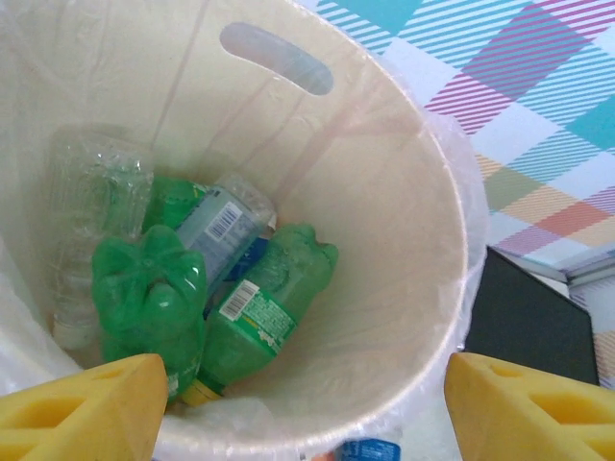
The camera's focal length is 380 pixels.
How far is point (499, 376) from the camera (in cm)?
7.7
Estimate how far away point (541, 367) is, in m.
0.550
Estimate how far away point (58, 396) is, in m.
0.070
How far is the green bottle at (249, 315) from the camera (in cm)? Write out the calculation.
Actual size: about 5.3 cm
Opposite edges: (228, 298), (283, 342)
Apparent size = sqrt((283 - 228)^2 + (342 - 298)^2) = 70 px
Distance from the camera = focal length * actual size / apparent size = 380 * 5.3 / 70 = 28.8 cm
